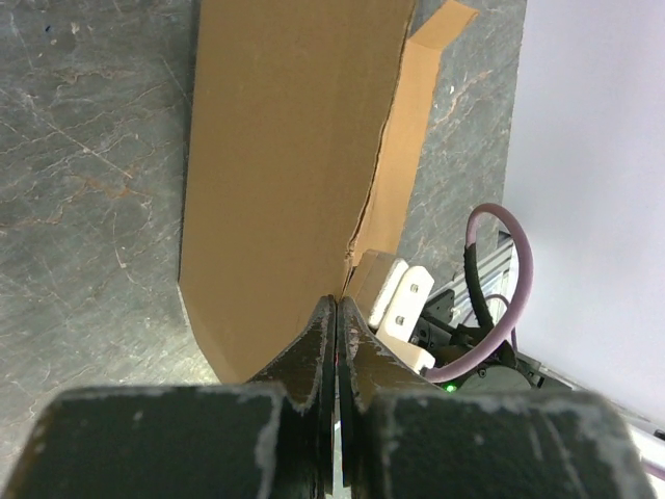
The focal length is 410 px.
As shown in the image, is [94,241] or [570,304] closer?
[94,241]

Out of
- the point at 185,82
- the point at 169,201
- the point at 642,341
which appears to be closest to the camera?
the point at 185,82

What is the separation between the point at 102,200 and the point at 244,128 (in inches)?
5.60

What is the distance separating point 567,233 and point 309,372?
2.635 ft

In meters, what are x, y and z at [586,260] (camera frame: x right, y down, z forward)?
(0.460, 0.021, 0.748)

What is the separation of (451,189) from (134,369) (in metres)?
0.49

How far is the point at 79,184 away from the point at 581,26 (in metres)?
0.70

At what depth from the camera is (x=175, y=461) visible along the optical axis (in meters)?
0.03

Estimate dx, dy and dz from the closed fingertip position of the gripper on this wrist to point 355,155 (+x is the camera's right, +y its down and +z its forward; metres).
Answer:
(0.009, -0.054, 0.001)

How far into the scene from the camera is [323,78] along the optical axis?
0.16 m

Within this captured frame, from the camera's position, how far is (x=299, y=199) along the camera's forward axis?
18.8 centimetres

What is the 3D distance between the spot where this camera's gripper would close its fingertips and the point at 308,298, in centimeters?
4.0

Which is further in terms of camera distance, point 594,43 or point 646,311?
point 646,311

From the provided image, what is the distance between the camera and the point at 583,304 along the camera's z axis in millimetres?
788

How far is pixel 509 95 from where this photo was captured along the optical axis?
66.0 cm

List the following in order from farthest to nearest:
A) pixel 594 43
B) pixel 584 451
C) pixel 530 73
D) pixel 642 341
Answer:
pixel 642 341 → pixel 530 73 → pixel 594 43 → pixel 584 451

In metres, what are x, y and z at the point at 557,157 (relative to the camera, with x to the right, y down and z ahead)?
(0.385, -0.161, 0.708)

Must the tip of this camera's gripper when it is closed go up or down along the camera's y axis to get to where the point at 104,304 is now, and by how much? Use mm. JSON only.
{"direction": "down", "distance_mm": 26}

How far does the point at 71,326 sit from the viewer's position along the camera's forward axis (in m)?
0.32

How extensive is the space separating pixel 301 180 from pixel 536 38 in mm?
652

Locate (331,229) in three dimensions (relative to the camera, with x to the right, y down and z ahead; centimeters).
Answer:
(-0.3, -0.8, 16.6)

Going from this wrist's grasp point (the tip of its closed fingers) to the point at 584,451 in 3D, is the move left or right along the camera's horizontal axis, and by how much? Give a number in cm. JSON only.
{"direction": "right", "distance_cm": 2.1}

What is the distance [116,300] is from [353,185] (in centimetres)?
27.1

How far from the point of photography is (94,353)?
1.095 feet

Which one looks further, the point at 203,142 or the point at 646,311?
the point at 646,311

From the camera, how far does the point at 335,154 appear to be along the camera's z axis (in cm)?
16.2

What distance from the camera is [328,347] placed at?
0.316 feet
